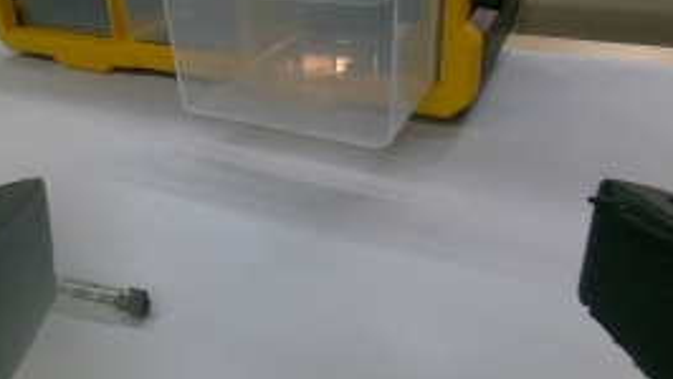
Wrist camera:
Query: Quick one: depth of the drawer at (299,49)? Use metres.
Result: 0.233 metres
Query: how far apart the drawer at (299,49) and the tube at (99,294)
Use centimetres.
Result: 12.8 centimetres
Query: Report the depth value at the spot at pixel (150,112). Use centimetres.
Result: 33.7 centimetres
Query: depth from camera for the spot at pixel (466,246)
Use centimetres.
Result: 22.7 centimetres
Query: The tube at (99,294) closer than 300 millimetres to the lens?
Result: yep
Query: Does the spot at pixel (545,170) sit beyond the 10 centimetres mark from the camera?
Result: yep
